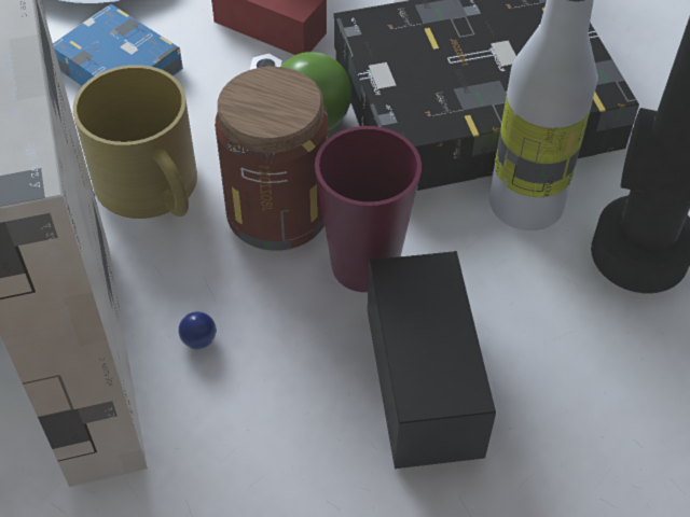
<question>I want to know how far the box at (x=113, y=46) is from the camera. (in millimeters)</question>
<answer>935 mm.</answer>
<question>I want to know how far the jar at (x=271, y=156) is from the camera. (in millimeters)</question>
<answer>749 mm.</answer>
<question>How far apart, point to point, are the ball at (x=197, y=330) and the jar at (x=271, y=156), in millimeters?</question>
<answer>132 mm.</answer>
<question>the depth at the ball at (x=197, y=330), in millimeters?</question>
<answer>762 mm.</answer>
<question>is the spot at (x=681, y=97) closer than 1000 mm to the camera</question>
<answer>Yes.</answer>
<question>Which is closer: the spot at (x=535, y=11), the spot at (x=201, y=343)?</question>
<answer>The spot at (x=201, y=343).</answer>
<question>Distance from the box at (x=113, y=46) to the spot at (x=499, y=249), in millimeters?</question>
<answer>376 mm.</answer>
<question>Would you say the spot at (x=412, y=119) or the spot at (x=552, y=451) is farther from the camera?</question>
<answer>The spot at (x=412, y=119).</answer>
